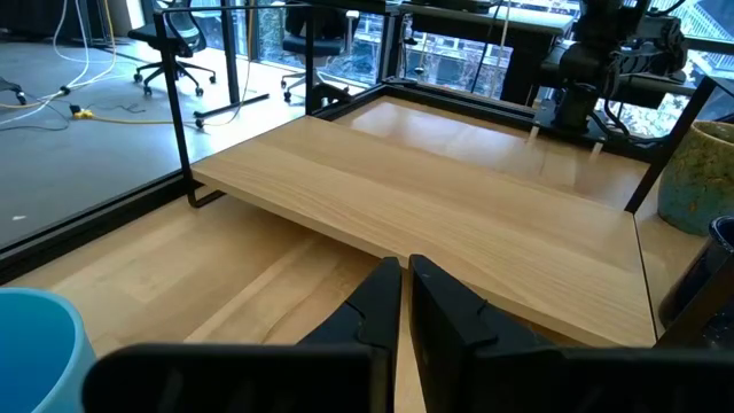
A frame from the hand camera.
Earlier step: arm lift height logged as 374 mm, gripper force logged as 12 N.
(1) Quick one: depth of the blue cup at pixel (33,343)? (in centimetres) Round it. Digits only.
Solution: 18
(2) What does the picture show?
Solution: A black gripper faces a wooden shelf board in a black metal frame on a wooden tabletop, with cup-like containers at the sides and office chairs and windows behind.
(3) Estimate the camera's range to the shelf at pixel (436,196). (in centimetres) Round it. Digits only.
Solution: 37
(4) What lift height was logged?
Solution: 374 mm
(5) In this picture, how far from the camera is the spot at (0,224)? (in centimetres) Round it. Digits only.
Solution: 138
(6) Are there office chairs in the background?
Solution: Yes, there are office chairs in the background.
(7) Is the camera closer to the spot at (437,274) than to the spot at (16,278)?
Solution: yep
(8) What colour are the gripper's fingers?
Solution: The gripper's fingers are black.
